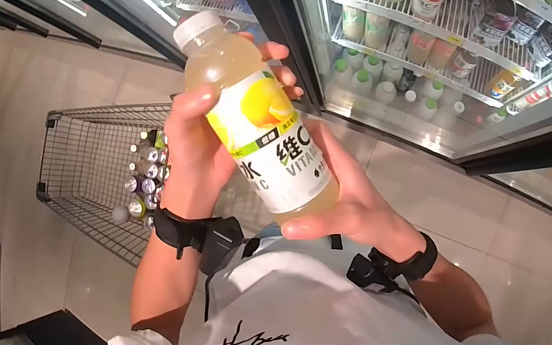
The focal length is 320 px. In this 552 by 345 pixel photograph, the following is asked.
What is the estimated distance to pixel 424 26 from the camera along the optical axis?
0.64m

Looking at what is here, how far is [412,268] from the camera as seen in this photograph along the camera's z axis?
296 millimetres

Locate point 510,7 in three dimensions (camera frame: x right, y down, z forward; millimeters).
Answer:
(478, -330, 450)

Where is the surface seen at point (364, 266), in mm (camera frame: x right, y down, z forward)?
(97, 103, 332)

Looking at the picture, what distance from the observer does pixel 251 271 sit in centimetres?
43.4

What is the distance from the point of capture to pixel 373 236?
0.28 metres

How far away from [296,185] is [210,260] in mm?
142

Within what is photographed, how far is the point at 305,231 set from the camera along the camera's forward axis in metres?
0.25

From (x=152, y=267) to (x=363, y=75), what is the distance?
3.162 feet

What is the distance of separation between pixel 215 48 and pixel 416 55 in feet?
2.68

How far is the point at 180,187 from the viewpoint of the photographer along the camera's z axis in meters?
0.29

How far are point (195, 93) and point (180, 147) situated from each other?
0.06m

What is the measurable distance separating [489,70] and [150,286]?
3.500 feet

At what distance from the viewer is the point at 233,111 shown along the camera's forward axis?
23.3 cm

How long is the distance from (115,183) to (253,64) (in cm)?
121.6

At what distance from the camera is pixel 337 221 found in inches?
9.83

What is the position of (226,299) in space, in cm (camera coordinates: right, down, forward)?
(-6.8, 18.0, 42.2)

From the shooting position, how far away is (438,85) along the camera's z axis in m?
1.00
